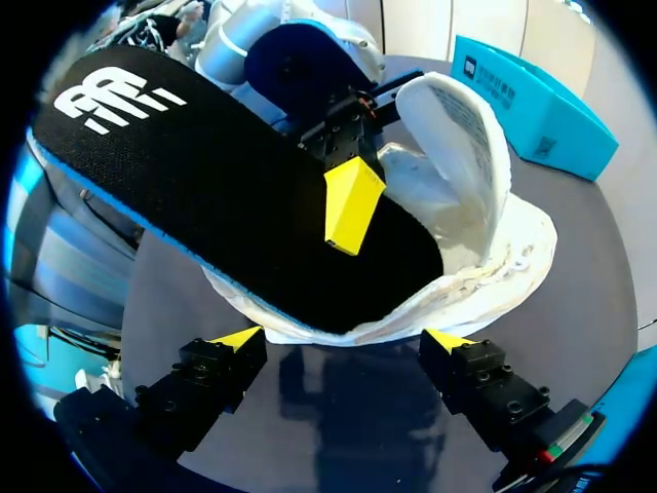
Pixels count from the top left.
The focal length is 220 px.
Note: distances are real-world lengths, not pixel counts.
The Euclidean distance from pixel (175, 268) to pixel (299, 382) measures 211 mm.
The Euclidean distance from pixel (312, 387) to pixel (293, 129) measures 203 mm.
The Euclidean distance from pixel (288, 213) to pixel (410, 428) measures 185 mm.
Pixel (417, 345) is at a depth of 160 mm.
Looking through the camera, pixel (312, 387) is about 154 mm away.
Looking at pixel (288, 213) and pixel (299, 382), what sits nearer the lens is pixel (288, 213).
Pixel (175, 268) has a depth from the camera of 218 mm.
